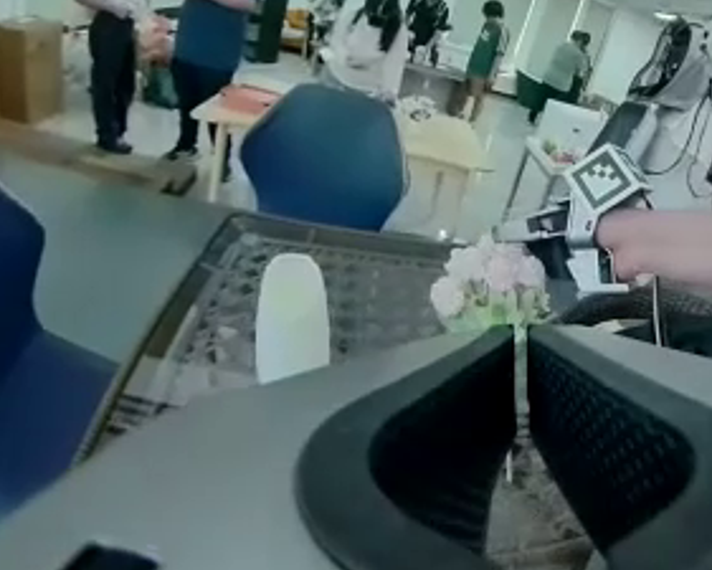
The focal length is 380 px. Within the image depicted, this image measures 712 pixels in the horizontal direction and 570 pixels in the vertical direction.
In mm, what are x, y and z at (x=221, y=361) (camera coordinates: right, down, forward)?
(-172, 100, 545)

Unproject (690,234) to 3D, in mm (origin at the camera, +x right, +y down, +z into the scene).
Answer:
(330, -27, 294)

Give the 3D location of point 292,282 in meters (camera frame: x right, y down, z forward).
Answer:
(-0.057, -0.002, 0.379)

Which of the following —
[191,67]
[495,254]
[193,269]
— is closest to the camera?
[495,254]

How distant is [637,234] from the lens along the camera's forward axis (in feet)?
1.084

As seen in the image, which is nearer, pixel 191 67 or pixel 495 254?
pixel 495 254

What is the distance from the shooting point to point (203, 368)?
53.1 cm

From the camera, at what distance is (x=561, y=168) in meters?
1.755

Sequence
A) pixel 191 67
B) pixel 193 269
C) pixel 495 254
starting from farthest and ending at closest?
pixel 191 67, pixel 193 269, pixel 495 254

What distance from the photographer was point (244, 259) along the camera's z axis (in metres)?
0.702

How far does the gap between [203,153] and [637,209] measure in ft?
9.685

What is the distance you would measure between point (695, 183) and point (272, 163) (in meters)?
1.408

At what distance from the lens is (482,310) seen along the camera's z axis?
43.9cm

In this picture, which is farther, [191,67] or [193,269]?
[191,67]

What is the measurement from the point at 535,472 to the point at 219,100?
1915 millimetres

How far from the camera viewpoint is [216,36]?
2.037 m

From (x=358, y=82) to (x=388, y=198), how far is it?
53.89 inches

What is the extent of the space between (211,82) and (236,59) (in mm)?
209

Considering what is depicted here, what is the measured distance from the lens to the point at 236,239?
29.12 inches

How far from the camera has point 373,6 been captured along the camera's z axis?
1688mm

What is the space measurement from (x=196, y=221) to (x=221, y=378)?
1581 millimetres

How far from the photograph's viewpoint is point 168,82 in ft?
10.913
